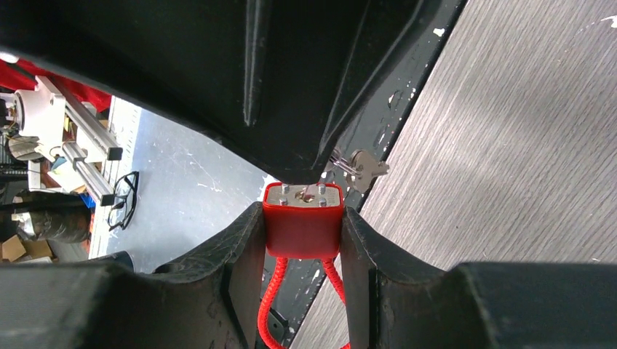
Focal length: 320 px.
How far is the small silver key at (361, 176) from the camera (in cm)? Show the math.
Real size ≈ 1.3 cm
Edge pixels: (354, 188), (373, 158)
Apparent size = √((373 - 354)² + (188 - 158)²) = 36 px
Depth = focal length × real size / apparent size = 320 × 1.3 / 36 = 11.6 cm
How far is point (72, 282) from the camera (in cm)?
3.3
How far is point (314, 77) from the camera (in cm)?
6.9
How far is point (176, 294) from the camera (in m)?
0.046
